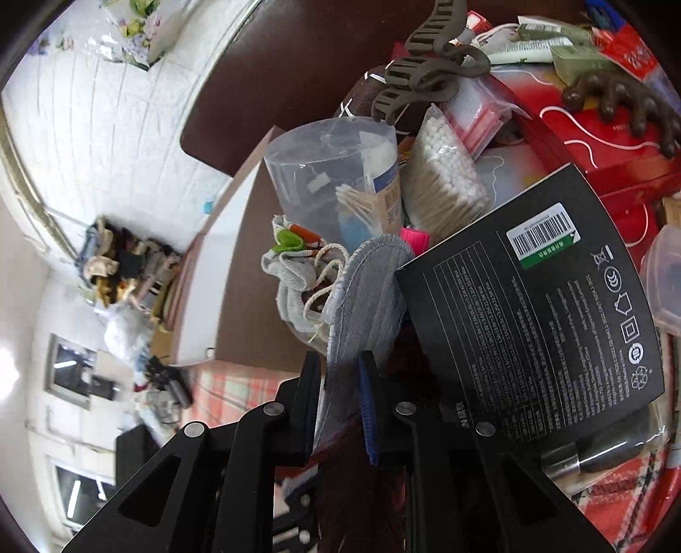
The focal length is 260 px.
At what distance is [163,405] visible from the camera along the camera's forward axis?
0.76 metres

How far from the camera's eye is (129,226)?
2.139ft

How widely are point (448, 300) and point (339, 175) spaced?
8.6cm

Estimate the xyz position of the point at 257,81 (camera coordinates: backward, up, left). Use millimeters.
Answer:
(-258, 282, 111)

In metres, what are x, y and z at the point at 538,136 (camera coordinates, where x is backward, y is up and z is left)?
(-0.098, 0.088, -0.114)

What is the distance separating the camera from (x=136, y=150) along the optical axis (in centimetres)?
37.1

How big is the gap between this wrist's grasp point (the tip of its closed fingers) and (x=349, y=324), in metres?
0.03

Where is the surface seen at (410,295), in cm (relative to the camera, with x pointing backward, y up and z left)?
(-11.3, -0.2, -3.1)

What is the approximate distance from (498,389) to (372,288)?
6.8 centimetres

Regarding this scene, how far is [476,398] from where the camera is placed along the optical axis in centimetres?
8.7

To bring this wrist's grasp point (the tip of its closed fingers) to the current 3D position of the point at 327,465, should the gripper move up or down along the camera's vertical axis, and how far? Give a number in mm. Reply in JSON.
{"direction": "down", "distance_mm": 68}

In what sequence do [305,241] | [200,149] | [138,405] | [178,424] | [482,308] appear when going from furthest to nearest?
1. [138,405]
2. [178,424]
3. [200,149]
4. [305,241]
5. [482,308]

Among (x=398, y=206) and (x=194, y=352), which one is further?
(x=194, y=352)

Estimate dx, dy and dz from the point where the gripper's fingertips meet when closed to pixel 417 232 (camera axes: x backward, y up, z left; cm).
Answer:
(-0.8, 6.8, -4.2)

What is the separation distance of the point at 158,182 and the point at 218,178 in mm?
172

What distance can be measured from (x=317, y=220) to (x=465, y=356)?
0.364 ft

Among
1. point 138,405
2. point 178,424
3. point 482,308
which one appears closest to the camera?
point 482,308

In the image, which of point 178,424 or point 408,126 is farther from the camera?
point 178,424

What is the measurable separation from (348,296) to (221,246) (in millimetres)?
439

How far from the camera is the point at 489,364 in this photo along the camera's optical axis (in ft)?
0.28

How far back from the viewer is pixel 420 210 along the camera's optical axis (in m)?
0.17

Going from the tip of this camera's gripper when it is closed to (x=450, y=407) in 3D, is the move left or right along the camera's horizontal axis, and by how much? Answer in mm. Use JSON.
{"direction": "right", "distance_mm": 45}

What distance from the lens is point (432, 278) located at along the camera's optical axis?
0.11 metres

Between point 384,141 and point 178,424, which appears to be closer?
point 384,141

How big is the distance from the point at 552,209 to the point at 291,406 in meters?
0.12

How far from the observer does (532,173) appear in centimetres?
11.9

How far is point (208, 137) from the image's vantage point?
35.2 centimetres
